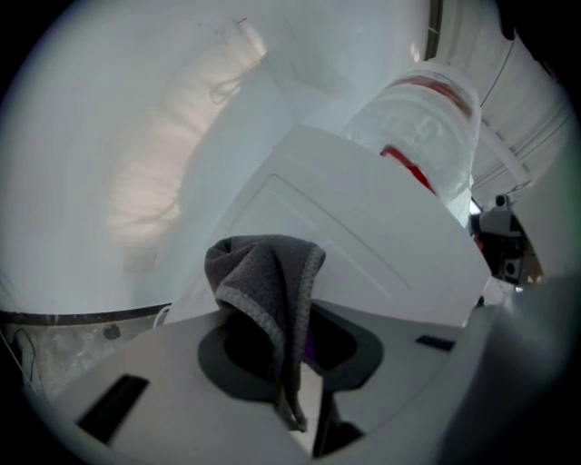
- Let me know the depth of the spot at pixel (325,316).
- Estimated at 7.2 cm.
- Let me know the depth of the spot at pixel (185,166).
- Estimated at 23.1 cm.
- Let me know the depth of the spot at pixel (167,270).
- Estimated at 35.1 cm.
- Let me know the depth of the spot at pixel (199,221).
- Estimated at 34.7 cm.
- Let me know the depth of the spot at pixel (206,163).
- Estimated at 26.0 cm.
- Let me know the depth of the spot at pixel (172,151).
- Estimated at 19.0 cm.
